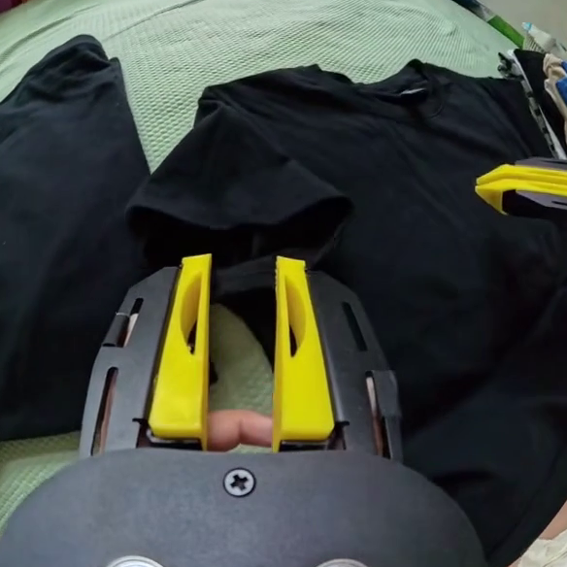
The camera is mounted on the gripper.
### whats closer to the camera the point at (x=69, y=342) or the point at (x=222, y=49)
point at (x=69, y=342)

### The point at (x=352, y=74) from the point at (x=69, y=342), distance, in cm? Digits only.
44.0

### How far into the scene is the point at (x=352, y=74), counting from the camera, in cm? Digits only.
30.7

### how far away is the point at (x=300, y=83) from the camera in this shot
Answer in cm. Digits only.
25.7

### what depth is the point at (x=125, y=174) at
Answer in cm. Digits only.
18.9

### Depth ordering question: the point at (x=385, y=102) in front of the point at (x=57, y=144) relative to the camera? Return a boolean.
False

